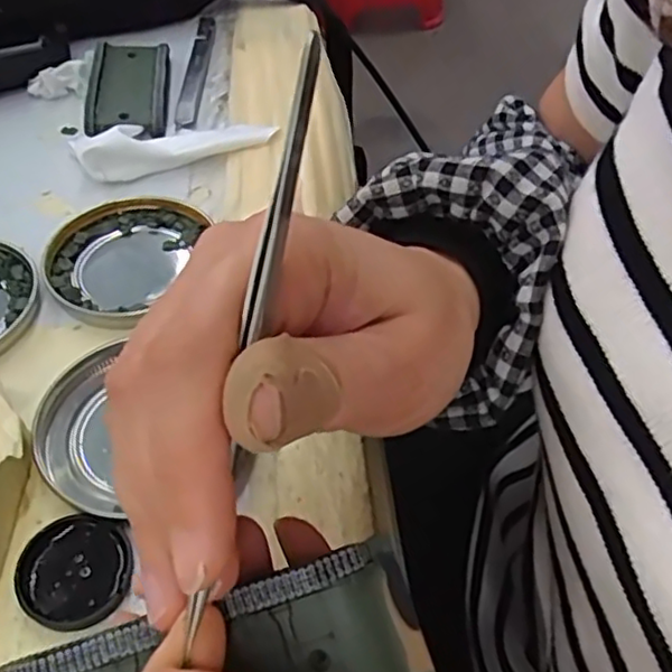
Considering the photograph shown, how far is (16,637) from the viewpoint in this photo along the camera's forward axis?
8.59 inches

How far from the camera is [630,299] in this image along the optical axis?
20.1 cm

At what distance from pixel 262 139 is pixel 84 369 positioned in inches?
6.66

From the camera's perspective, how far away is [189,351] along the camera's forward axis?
137mm

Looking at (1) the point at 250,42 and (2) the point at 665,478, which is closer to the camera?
(2) the point at 665,478

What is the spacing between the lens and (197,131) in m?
0.397

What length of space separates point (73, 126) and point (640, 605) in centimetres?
36.9

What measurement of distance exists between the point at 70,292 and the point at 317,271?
18.9cm

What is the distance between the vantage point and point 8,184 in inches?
15.68

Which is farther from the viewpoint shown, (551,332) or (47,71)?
(47,71)

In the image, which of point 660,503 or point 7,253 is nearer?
point 660,503

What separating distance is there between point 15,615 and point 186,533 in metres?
0.121

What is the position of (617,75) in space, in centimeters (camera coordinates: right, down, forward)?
(10.6, -10.0, 27.8)

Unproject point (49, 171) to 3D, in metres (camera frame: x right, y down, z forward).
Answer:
(-0.164, -0.094, 0.398)

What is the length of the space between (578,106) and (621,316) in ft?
0.480

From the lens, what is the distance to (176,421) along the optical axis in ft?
0.443

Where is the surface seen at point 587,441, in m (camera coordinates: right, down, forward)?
(0.070, 0.029, 0.211)

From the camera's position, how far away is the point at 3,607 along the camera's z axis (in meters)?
0.222

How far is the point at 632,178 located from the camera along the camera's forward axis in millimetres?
206

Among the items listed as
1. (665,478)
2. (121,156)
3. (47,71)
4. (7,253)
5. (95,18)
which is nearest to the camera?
(665,478)

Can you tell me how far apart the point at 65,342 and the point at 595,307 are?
0.687ft

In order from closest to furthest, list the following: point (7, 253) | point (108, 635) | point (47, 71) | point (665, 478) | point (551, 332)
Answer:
point (108, 635), point (665, 478), point (551, 332), point (7, 253), point (47, 71)

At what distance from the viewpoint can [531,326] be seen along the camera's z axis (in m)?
0.232
